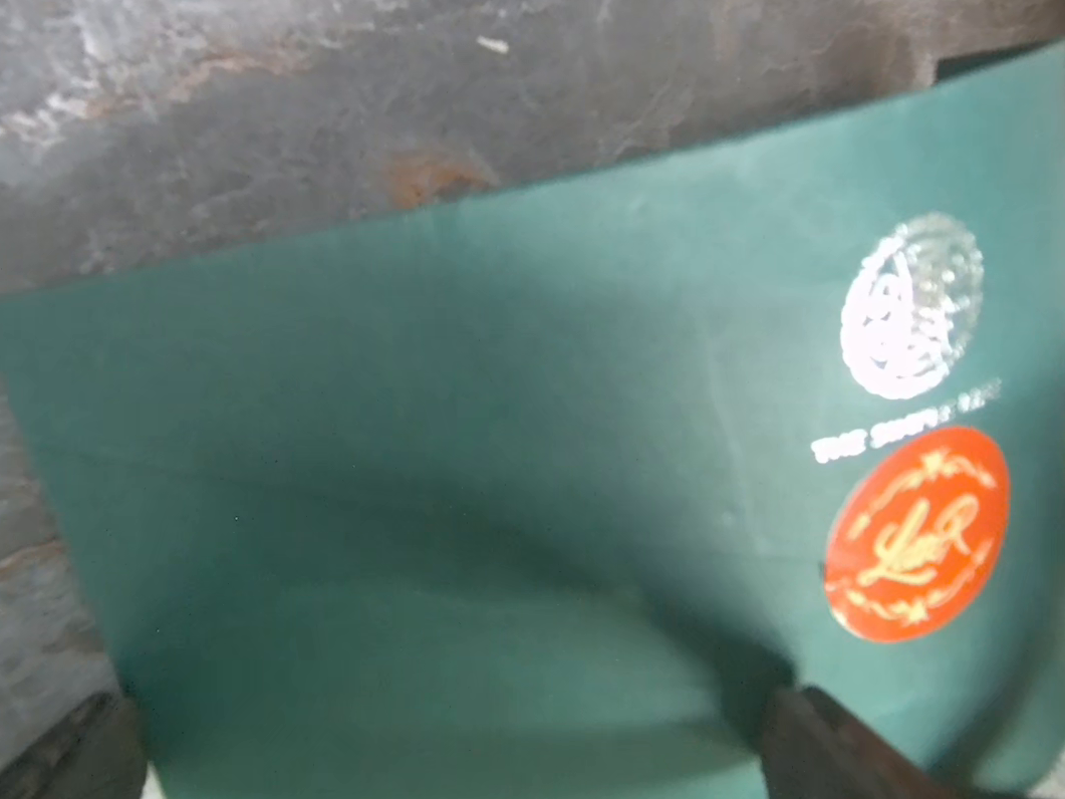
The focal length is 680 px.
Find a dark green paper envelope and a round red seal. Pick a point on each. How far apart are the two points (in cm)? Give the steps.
Dark green paper envelope: pixel (447, 496), depth ≈ 9.0 cm
Round red seal: pixel (921, 521), depth ≈ 10.1 cm
Offset in the image plane ≈ 7.2 cm
Depth offset = 10.1 - 9.0 = 1.1 cm
Straight-line distance = √(offset in the image plane² + depth offset²) = √(7.2² + 1.1²) = 7.3 cm
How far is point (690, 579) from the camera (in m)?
0.095
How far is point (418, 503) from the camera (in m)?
0.090
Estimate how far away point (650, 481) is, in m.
0.092
